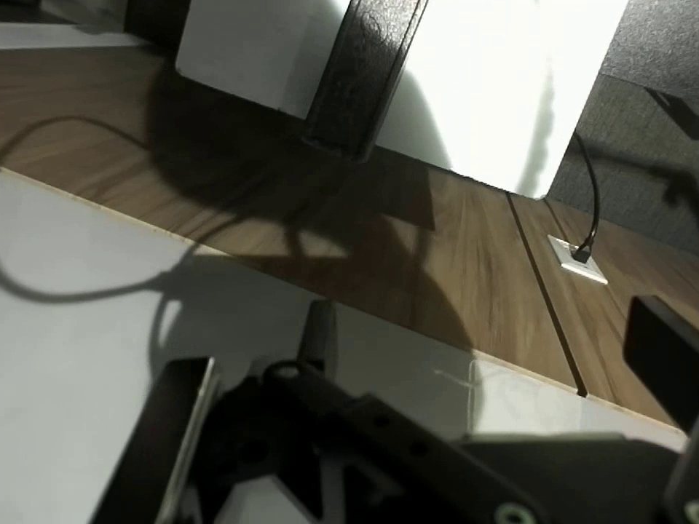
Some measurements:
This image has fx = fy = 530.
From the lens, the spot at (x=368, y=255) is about 26 inches away.
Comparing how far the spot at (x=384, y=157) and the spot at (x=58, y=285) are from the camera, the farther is the spot at (x=384, y=157).
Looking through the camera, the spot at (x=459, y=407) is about 18 inches away.
